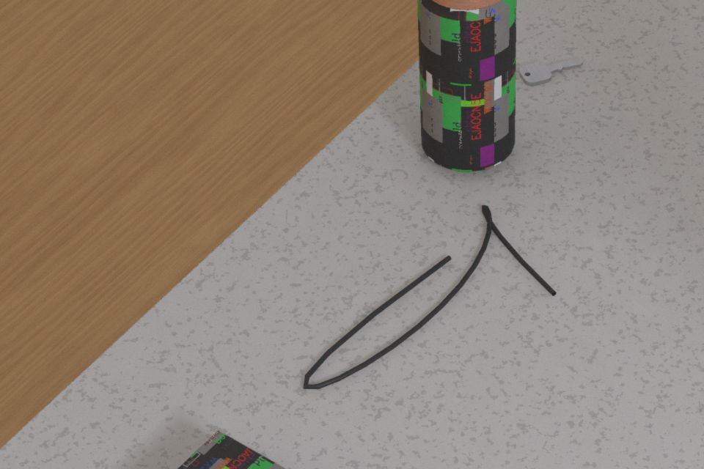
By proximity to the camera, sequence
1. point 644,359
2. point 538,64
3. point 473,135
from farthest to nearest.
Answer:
1. point 538,64
2. point 473,135
3. point 644,359

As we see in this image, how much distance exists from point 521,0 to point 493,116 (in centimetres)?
19.3

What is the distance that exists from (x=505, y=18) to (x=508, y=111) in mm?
78

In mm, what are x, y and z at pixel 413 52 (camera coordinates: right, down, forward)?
(81, -240, 2963)

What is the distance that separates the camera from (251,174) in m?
2.799

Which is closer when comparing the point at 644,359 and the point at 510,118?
the point at 644,359

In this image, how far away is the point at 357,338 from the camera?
1370mm

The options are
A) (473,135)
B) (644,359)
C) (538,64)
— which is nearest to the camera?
(644,359)

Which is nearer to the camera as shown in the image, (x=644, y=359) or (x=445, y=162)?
(x=644, y=359)

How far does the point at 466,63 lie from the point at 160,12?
168.6 cm

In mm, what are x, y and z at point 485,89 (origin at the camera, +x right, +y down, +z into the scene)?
(84, -92, 1423)

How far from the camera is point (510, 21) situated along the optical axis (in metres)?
1.402

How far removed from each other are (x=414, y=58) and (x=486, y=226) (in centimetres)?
153.3

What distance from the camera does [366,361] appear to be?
53.21 inches

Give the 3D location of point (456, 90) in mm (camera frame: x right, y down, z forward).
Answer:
(66, -91, 1423)

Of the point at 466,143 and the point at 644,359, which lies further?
the point at 466,143

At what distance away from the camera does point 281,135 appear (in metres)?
2.851

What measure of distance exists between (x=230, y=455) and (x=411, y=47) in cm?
174.7

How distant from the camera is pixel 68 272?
2684 millimetres

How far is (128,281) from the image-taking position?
2.669 meters

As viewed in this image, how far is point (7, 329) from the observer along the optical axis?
261.9 centimetres

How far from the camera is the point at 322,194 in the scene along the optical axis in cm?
146.7

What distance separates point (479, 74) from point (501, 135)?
6.0cm
